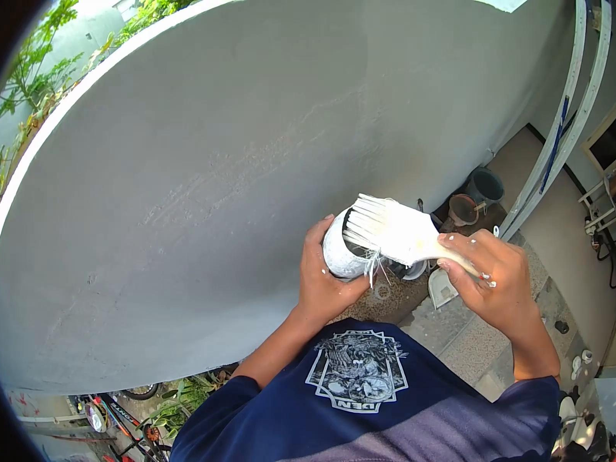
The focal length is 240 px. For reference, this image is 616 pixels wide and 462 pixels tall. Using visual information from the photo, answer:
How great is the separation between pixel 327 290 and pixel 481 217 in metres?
1.754

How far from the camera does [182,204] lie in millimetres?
230

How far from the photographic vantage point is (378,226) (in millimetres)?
255

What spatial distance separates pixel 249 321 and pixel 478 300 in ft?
2.265

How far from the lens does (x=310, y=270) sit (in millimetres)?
317

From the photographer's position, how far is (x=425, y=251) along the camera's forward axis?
0.768 feet

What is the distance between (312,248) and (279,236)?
0.484 feet

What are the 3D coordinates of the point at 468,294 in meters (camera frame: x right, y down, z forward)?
(0.172, 0.069, 0.207)

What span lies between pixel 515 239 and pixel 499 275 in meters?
2.042

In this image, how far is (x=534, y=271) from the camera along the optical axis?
136.8 cm

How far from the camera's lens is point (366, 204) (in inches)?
10.53

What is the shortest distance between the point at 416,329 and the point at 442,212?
34.75 inches

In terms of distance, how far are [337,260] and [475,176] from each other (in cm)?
176.1

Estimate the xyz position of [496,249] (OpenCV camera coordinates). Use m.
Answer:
(0.181, 0.018, 0.175)

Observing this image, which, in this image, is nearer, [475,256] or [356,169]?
[475,256]

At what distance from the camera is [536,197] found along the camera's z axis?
0.857m

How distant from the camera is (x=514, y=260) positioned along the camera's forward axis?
163 mm

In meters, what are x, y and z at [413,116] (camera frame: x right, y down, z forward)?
(0.183, -0.206, 0.358)

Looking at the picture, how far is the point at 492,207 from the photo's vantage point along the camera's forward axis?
5.437 ft
